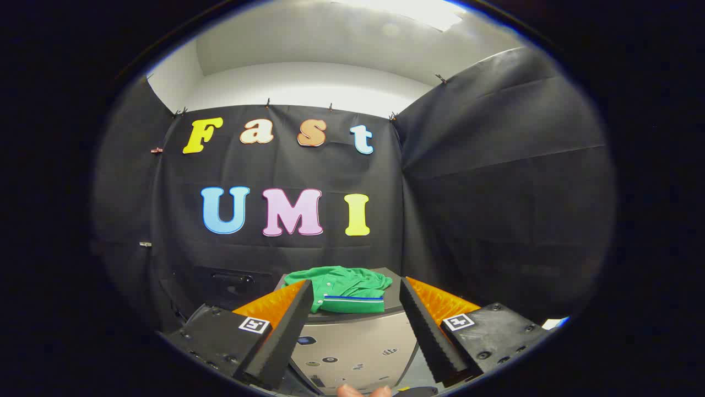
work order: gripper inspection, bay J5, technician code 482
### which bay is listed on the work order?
the work order lists bay J5.

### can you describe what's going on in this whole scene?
a two-jawed gripper with black and orange fingers points toward a crumpled green garment on a flat surface. behind it, dark sheets hang on the walls, with big colorful letters spelling "Fast UMI". the view is a round fisheye one, with pale walls and a ceiling light up top.

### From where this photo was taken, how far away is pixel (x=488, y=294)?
~50.9 cm

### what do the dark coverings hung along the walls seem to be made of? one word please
fabric

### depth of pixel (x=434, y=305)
~9.4 cm

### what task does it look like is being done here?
it looks like the gripper is being used to handle or fold a green piece of clothing.

